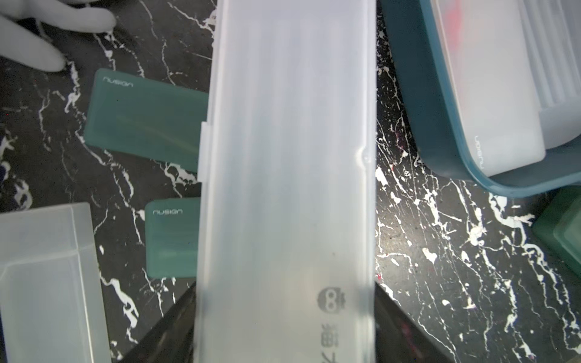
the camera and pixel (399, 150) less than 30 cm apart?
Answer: Yep
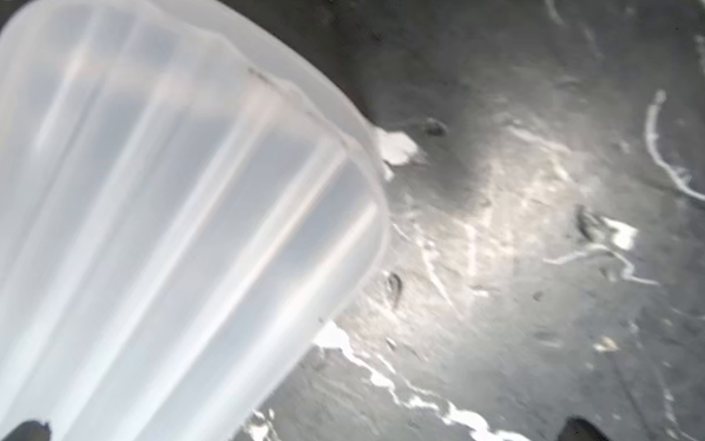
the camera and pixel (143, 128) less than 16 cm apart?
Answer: Yep
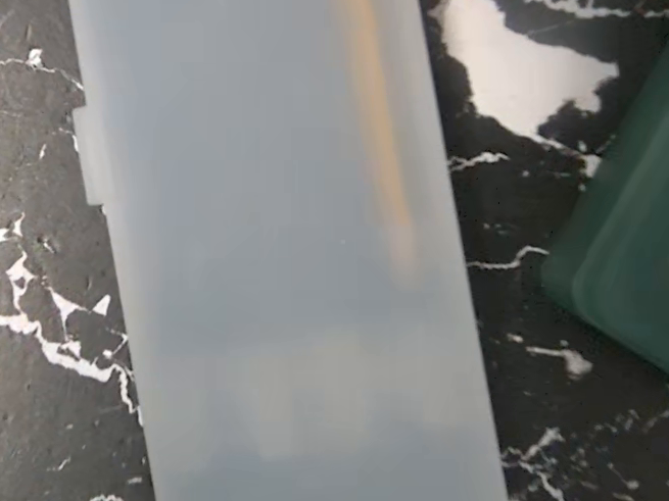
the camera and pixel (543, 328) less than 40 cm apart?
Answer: Yep
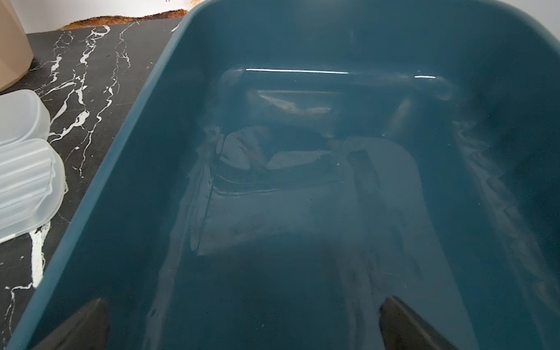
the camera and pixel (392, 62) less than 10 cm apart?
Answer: Nope
